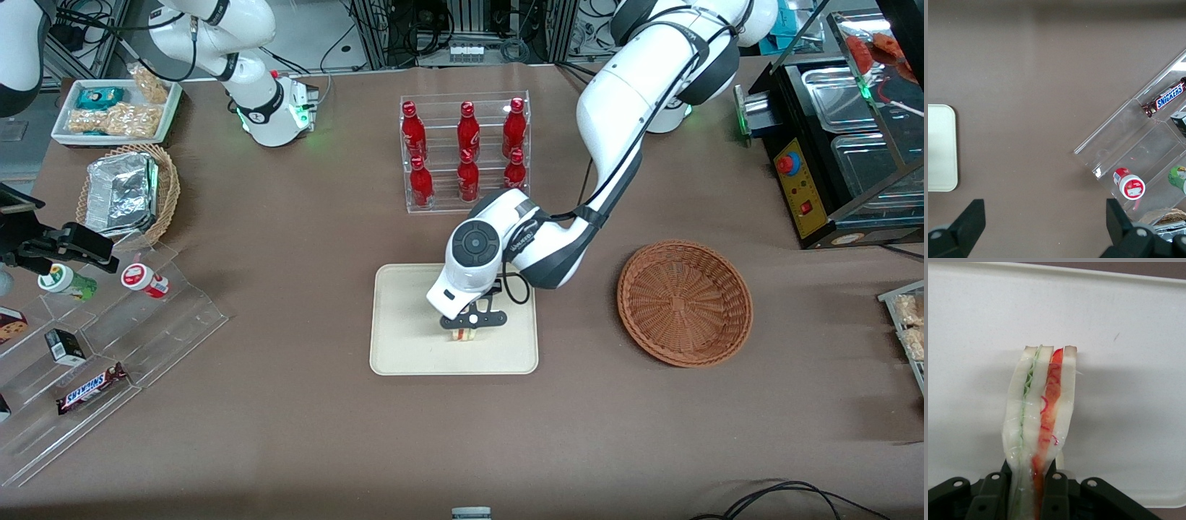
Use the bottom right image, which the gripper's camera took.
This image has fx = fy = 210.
> Which is at less depth: the sandwich seen at x=1042, y=413 or the tray seen at x=1154, y=397? Tell me briefly.
The sandwich, by the look of it.
> Work out how far the point at x=1144, y=364 is from the camera's viewpoint. Round it. Answer in a sentence.
I'd estimate 24 centimetres.
> Given the point at x=1170, y=450 and the point at x=1098, y=352, return the one closer to the camera. Answer in a sentence.
It's the point at x=1098, y=352.
> Estimate depth: the point at x=1166, y=384. Round it. Tell me briefly.
About 24 centimetres.
